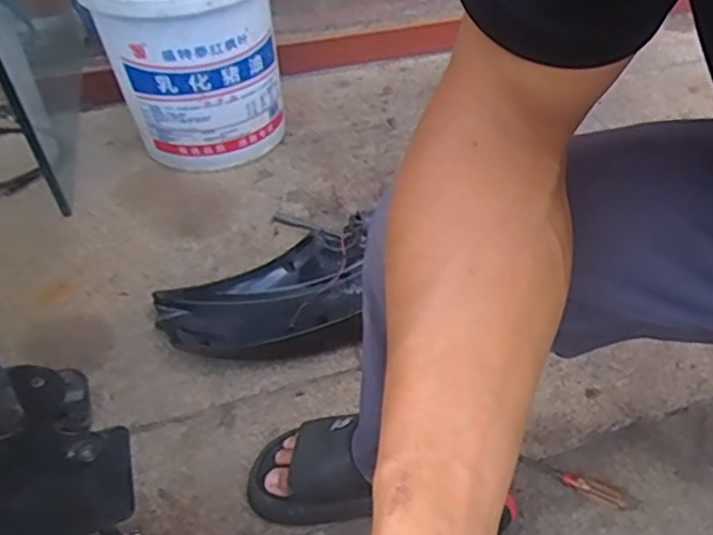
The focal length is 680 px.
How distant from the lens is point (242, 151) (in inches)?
47.74

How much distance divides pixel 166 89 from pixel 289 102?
297mm

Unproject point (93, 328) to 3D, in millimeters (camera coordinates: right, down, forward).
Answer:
(-341, 81, 964)

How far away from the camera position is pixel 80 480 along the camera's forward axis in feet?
1.30

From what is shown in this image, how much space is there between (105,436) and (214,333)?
1.791 feet

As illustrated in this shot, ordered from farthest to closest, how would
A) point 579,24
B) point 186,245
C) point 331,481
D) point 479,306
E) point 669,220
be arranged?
point 186,245
point 331,481
point 669,220
point 479,306
point 579,24

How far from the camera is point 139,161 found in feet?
4.06

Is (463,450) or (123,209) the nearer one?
(463,450)

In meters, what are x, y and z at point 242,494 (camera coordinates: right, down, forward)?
(-0.120, 0.248, 0.772)

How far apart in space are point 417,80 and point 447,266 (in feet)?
3.84

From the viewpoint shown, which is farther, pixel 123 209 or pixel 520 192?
pixel 123 209

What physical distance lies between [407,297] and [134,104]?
0.96m

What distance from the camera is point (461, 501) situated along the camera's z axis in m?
0.26

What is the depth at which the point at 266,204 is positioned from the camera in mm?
1133

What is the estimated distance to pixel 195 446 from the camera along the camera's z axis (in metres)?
0.82

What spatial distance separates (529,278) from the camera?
297mm

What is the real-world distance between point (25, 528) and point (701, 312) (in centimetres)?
41.0

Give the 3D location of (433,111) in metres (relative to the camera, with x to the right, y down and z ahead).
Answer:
(0.038, -0.075, 0.326)

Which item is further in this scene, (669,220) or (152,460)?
(152,460)

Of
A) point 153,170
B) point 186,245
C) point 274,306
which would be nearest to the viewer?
point 274,306

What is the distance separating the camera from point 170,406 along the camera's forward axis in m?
0.87

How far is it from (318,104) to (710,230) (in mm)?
1061

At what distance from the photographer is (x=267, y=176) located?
120.1 cm
